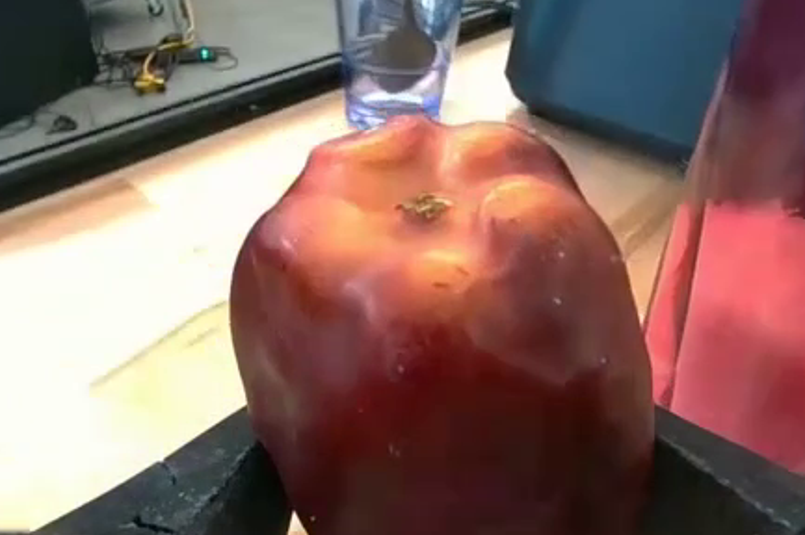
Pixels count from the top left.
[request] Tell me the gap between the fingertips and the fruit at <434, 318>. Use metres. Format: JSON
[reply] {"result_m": 0.053}
